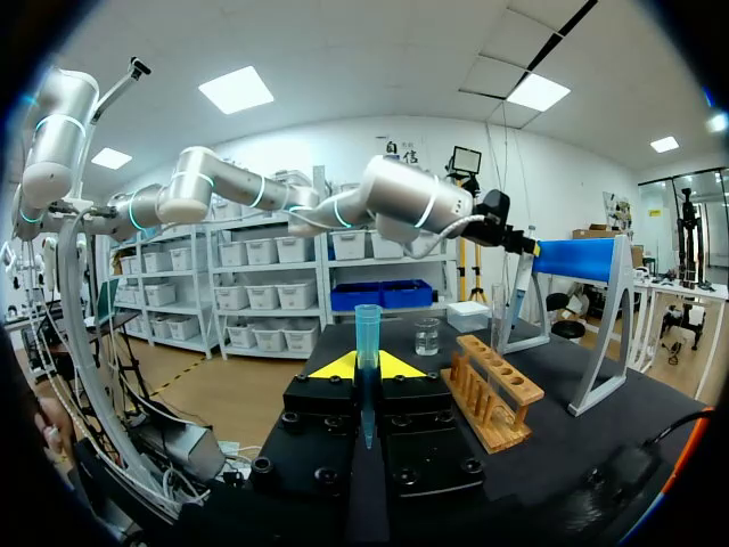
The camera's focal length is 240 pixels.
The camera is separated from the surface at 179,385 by 141 centimetres.
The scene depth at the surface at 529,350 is 47 centimetres.
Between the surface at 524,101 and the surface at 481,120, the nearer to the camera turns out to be the surface at 524,101.
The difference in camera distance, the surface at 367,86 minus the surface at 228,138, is -56 centimetres.
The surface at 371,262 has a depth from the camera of 195 centimetres.
